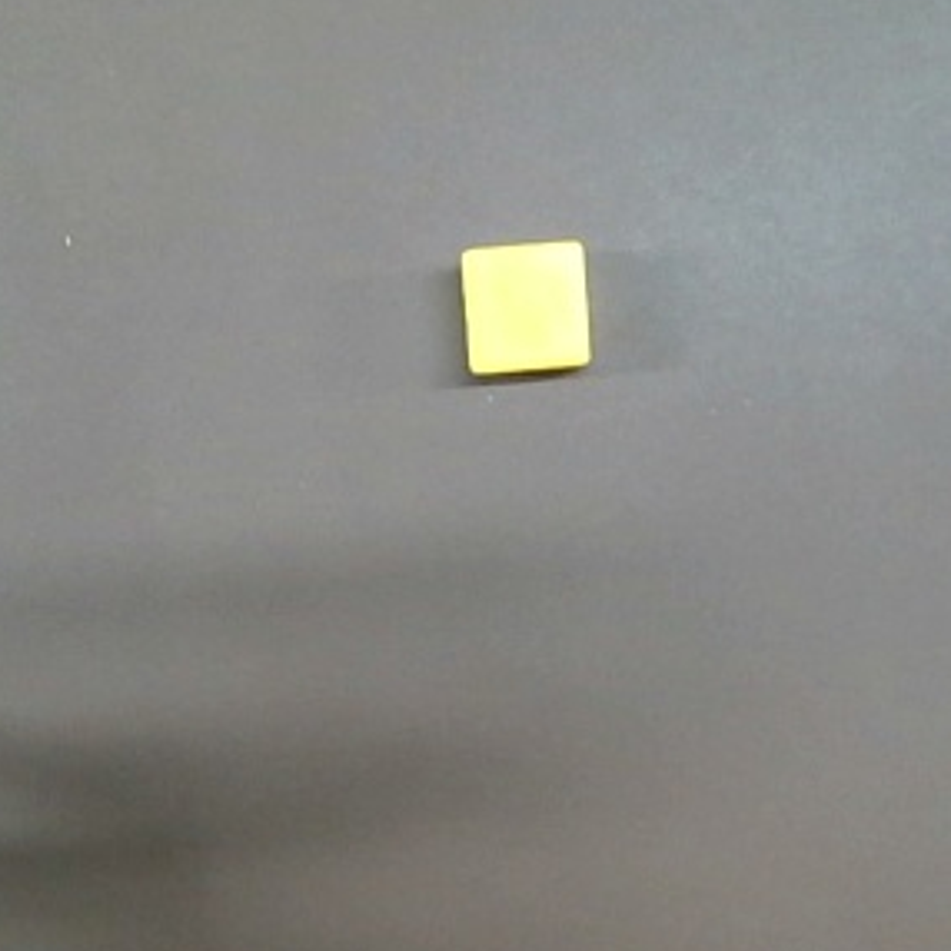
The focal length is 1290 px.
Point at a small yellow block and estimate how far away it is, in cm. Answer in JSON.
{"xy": [527, 290], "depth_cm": 52.9}
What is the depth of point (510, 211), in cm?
56.2
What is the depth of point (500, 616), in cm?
59.8
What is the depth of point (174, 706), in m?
0.615
